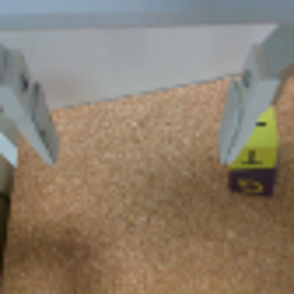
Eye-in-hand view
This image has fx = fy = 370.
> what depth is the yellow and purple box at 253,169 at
roughly 28.2 cm
